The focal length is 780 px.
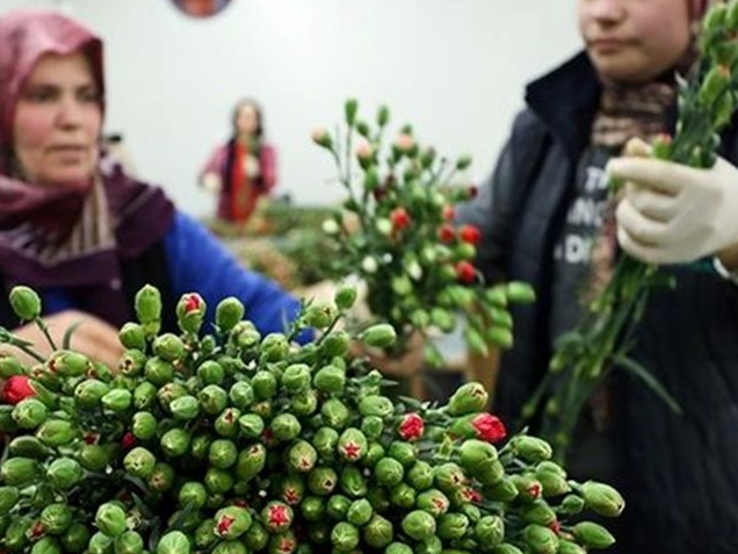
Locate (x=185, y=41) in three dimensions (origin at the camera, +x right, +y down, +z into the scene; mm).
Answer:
(-1023, -1305, 4222)

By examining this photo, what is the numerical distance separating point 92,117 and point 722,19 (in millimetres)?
963

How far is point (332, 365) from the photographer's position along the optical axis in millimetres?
488

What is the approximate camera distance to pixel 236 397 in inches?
17.4

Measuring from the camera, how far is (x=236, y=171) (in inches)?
178

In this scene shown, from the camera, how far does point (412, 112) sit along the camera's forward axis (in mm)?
3098

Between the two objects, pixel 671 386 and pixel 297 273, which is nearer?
pixel 671 386

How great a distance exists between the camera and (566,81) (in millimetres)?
1204

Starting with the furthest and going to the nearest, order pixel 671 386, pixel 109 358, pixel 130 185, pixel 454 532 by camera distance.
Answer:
1. pixel 130 185
2. pixel 671 386
3. pixel 109 358
4. pixel 454 532

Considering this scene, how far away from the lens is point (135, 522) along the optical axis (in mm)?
439

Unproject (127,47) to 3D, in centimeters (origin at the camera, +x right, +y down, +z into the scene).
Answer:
(-144, -137, 451)

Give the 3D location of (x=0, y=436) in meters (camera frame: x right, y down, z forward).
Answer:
(-0.52, 0.22, 1.06)

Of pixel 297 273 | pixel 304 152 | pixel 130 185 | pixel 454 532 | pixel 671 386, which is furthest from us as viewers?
pixel 304 152

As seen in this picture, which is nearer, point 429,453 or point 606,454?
point 429,453

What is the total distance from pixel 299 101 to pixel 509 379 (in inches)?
117

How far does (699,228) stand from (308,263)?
2.02 meters

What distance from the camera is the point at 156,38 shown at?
168 inches

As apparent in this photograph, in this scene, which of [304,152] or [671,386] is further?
[304,152]

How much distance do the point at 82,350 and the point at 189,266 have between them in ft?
1.39

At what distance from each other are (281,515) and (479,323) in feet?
1.87

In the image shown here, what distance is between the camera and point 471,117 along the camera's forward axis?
10.5 ft

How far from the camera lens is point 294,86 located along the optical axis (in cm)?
406

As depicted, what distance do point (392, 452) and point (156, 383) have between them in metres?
0.15
